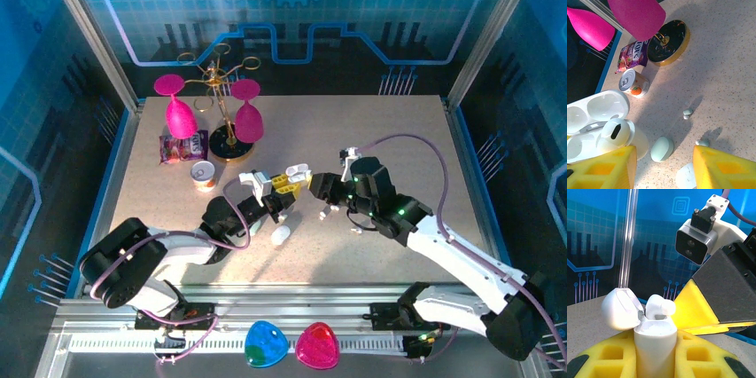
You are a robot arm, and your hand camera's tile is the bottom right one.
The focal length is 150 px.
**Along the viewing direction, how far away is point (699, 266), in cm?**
Around 67.5 cm.

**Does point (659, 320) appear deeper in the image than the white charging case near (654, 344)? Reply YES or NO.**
YES

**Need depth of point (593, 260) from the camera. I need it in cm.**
Around 67.2 cm.

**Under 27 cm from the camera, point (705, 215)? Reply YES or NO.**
YES

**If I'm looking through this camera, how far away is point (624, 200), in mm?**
I'd say 743 mm.

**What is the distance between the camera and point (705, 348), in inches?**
That's 2.7 in.

